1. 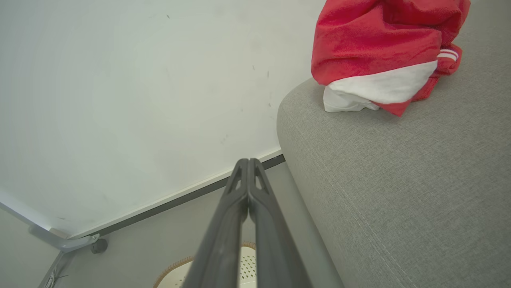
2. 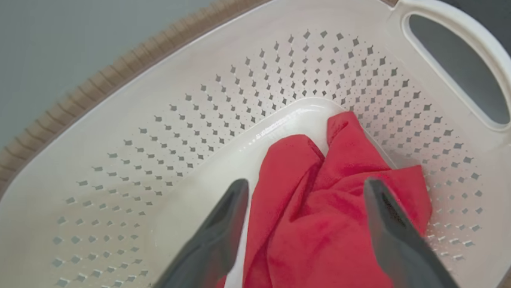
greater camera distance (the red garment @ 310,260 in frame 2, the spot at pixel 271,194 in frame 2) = The spot at pixel 271,194 in frame 2
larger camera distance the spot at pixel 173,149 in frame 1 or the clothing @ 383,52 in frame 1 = The spot at pixel 173,149 in frame 1
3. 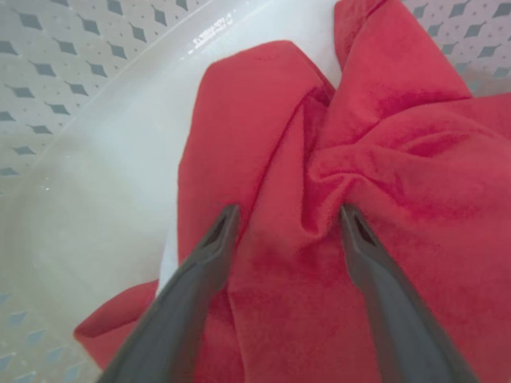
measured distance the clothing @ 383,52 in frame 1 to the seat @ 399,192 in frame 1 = 15.7 centimetres
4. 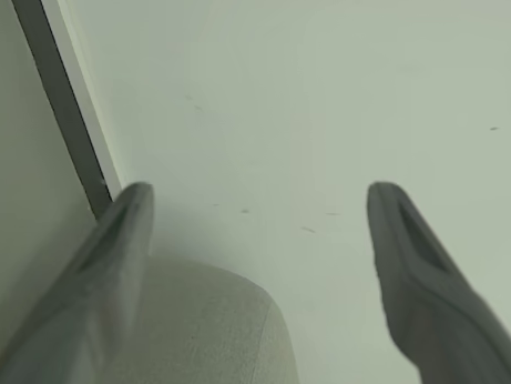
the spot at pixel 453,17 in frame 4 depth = 57.1 centimetres
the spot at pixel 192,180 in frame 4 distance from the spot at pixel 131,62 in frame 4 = 18.0 centimetres
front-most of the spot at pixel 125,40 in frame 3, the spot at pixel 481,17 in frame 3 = The spot at pixel 481,17 in frame 3
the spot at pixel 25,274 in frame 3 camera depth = 14.4 centimetres
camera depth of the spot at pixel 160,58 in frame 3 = 14.9 centimetres
